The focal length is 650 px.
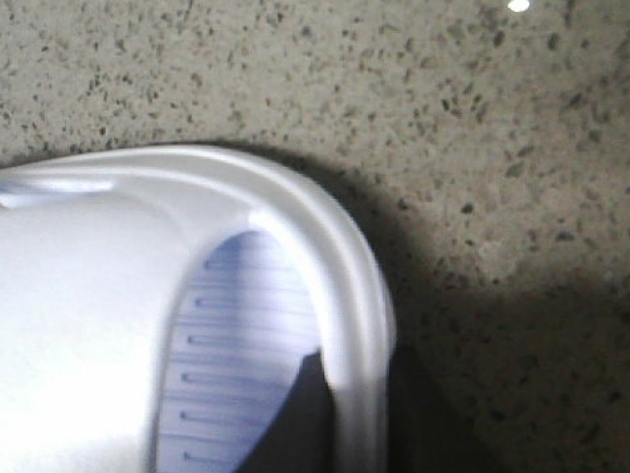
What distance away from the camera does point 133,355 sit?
110 mm

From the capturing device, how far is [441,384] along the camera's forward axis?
0.429 feet

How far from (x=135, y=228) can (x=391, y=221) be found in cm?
5.1

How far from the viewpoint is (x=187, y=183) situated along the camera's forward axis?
0.13 m

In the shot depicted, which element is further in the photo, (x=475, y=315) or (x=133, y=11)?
(x=133, y=11)

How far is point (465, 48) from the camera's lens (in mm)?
131

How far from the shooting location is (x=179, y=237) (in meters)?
0.12

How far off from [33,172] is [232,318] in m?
0.06

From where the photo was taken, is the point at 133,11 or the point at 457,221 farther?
the point at 133,11

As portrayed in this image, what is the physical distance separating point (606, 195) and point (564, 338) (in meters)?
0.03

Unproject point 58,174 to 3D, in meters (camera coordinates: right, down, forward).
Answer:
(-0.057, -0.014, 0.150)

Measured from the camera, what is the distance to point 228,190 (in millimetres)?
125

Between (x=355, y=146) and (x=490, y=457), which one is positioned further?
(x=355, y=146)

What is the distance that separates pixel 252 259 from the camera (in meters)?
0.12

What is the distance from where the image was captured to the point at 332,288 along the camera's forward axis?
0.350ft

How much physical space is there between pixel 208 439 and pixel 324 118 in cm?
7.2

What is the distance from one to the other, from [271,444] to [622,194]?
0.08 m

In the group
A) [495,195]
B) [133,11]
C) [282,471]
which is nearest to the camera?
[282,471]

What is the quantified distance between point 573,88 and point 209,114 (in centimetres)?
8.5

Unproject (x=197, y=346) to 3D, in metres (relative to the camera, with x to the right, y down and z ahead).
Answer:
(-0.023, 0.022, 0.131)

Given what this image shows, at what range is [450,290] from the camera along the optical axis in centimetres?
13.1

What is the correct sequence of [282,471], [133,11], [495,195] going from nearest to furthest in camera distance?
[282,471], [495,195], [133,11]

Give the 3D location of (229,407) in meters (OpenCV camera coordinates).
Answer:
(-0.017, 0.033, 0.129)
